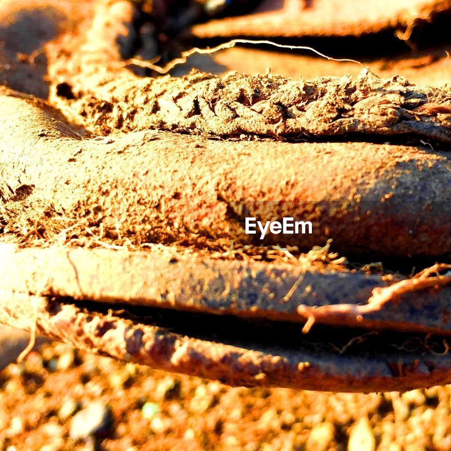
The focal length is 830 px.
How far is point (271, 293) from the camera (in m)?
0.119
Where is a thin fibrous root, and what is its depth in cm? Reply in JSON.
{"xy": [231, 45], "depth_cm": 15.4}
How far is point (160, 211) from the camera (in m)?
0.125
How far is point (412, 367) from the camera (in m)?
0.122
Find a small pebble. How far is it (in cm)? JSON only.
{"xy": [91, 422], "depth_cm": 19.5}
